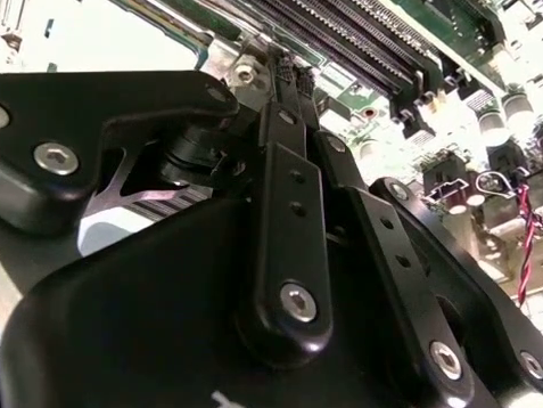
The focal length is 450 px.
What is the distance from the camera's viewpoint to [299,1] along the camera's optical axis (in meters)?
0.125

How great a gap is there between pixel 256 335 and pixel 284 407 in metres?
0.010

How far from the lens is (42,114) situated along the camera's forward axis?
7.9 centimetres

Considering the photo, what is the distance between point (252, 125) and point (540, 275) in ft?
0.410

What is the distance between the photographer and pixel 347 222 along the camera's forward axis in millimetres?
106

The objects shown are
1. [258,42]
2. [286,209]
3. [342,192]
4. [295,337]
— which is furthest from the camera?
[258,42]

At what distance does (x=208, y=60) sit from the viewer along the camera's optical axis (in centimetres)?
14.0

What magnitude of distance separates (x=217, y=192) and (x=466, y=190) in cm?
10.3

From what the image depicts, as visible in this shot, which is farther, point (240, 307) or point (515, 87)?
point (515, 87)

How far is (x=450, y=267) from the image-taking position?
11.3 centimetres

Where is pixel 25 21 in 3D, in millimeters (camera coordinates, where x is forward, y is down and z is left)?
(134, -57, 77)

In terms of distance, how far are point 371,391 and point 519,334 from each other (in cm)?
4.6

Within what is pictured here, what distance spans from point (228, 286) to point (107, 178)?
0.041 meters

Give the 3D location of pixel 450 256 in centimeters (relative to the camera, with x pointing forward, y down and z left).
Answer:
(11.5, 1.3, -4.4)

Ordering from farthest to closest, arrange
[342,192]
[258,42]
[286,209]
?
[258,42], [342,192], [286,209]

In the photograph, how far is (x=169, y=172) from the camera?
0.112m

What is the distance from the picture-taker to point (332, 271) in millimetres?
95

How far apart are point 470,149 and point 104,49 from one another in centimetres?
13.2

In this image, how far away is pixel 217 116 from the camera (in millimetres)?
113

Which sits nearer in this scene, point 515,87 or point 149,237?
point 149,237

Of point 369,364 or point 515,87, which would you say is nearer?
point 369,364

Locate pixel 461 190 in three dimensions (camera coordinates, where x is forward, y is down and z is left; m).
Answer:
(0.174, -0.005, -0.072)

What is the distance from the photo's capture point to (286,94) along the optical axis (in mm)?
138
